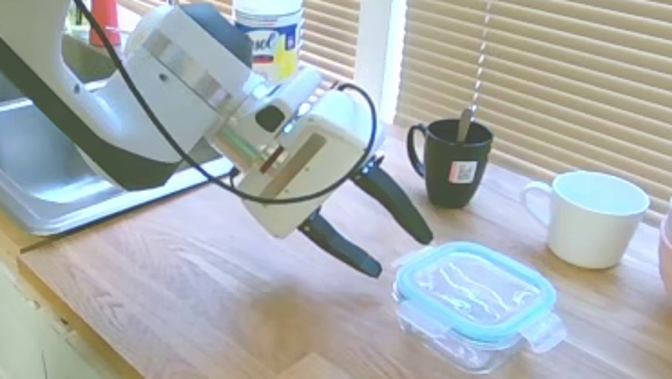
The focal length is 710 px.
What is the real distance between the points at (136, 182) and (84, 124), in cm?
7.6
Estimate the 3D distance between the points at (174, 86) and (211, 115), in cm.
4.5
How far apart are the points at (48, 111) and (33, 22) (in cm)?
8.5
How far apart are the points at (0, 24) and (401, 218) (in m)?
0.40
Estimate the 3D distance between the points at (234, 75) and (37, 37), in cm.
18.6
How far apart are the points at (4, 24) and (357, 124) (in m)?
0.32
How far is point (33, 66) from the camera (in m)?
0.51
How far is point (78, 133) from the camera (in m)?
0.57
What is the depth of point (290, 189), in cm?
73.4
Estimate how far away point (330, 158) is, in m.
0.68
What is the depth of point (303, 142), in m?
0.69
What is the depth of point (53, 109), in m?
0.54
